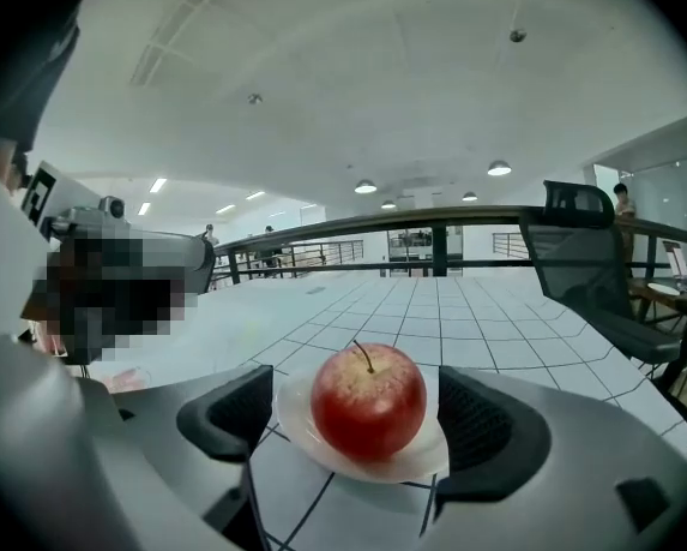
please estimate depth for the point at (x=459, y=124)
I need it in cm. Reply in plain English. The point at (x=459, y=124) is at a depth of 264 cm.
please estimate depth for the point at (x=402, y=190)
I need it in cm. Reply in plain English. The point at (x=402, y=190) is at a depth of 532 cm.
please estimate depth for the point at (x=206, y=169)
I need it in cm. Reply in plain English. The point at (x=206, y=169) is at a depth of 225 cm.
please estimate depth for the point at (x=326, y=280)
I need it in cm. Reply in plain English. The point at (x=326, y=280) is at a depth of 78 cm.
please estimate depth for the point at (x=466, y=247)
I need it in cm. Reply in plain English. The point at (x=466, y=247) is at a depth of 585 cm.
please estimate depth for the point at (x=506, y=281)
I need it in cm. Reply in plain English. The point at (x=506, y=281) is at a depth of 48 cm.
